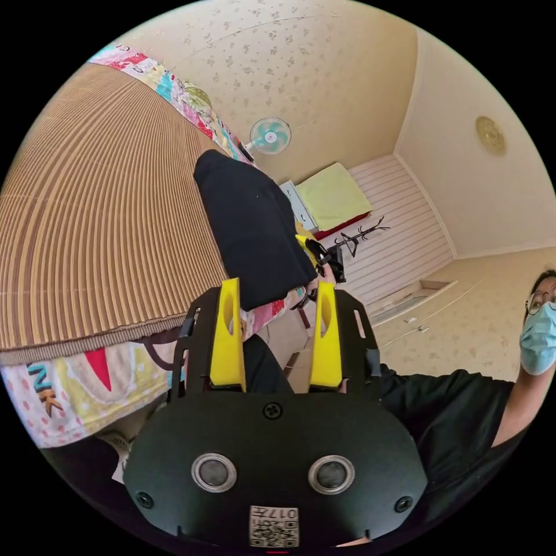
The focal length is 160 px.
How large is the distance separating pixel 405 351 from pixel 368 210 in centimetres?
191.4

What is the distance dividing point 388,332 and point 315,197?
6.545 feet

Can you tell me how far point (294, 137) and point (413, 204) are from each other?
6.912 ft

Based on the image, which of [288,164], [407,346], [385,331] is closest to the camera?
[407,346]

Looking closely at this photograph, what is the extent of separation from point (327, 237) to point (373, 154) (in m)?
1.725

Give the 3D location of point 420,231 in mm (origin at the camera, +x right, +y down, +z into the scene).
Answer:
(2227, -828, 1939)

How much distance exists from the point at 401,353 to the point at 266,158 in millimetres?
2346

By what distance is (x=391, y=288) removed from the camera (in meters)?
2.177

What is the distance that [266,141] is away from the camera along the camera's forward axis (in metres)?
1.122

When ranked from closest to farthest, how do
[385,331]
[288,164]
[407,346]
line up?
[407,346]
[385,331]
[288,164]

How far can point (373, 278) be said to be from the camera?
227.3 cm

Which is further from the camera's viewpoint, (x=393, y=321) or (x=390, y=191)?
(x=390, y=191)

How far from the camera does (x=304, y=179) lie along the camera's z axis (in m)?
2.253

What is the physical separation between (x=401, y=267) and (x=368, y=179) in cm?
154.4

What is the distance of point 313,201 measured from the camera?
219.1 centimetres

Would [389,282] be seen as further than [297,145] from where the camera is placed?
Yes

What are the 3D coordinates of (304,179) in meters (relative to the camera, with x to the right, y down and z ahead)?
(0.380, -1.652, 2.250)

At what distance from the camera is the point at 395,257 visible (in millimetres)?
2125

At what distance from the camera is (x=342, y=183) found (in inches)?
79.93

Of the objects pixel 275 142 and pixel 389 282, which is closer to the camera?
pixel 275 142

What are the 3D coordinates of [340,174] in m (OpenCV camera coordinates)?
(0.895, -1.640, 2.013)

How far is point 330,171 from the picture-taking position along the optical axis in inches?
80.76

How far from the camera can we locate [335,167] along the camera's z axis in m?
2.019
